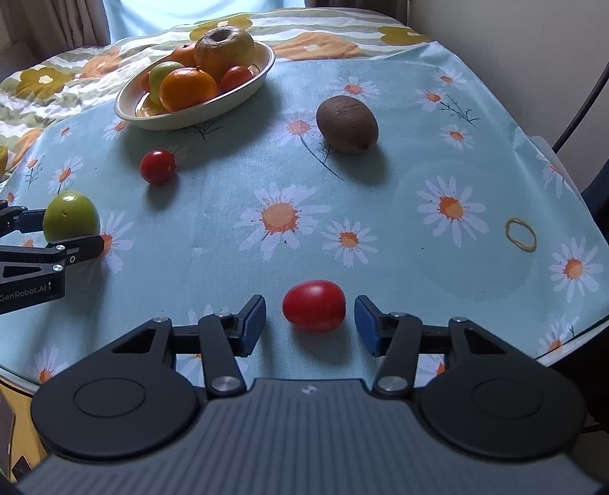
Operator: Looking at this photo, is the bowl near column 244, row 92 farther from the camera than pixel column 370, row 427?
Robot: yes
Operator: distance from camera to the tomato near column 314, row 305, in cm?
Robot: 12.9 centimetres from the camera.
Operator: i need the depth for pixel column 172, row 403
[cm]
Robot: It's roughly 4.6 centimetres from the lens.
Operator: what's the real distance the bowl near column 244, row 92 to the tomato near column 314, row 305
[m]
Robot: I'd say 0.218 metres.
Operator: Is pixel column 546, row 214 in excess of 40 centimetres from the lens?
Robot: no
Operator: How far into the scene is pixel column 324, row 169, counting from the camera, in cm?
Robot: Depth: 22.6 centimetres.
